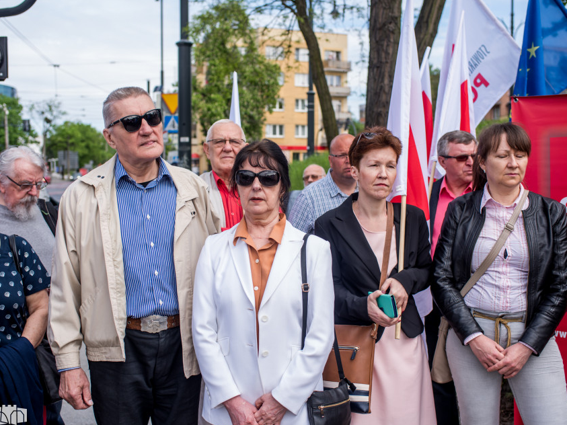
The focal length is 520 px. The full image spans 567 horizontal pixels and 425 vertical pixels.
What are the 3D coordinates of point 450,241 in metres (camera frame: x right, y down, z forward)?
(0.94, 0.16, 2.96)

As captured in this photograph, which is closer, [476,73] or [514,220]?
[514,220]

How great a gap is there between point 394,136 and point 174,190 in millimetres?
1318

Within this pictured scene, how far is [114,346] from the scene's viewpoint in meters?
2.58

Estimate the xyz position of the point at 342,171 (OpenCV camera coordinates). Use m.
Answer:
(0.48, -0.33, 4.30)

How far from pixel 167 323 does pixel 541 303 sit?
1936 mm

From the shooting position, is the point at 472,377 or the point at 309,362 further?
the point at 472,377

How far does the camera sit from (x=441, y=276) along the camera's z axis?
2.91m

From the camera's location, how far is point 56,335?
100 inches

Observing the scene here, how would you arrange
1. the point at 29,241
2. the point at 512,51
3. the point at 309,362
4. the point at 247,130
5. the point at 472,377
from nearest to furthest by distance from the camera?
the point at 309,362 < the point at 472,377 < the point at 29,241 < the point at 512,51 < the point at 247,130

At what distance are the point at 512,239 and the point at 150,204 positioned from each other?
6.31 feet

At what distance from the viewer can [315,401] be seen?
2.42 metres

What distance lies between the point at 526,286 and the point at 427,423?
35.9 inches

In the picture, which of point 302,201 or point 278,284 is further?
point 302,201

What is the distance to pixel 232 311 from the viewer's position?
96.5 inches

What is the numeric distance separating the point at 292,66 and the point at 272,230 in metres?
11.1

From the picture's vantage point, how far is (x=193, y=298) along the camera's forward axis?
8.35 feet

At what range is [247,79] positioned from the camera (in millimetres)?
27009

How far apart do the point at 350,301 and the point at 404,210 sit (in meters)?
0.60

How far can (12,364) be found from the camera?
2.56 meters

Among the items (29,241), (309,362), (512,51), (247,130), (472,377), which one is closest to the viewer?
(309,362)

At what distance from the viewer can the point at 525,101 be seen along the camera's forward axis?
132 inches

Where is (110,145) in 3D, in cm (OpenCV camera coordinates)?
(-92, -36, 279)
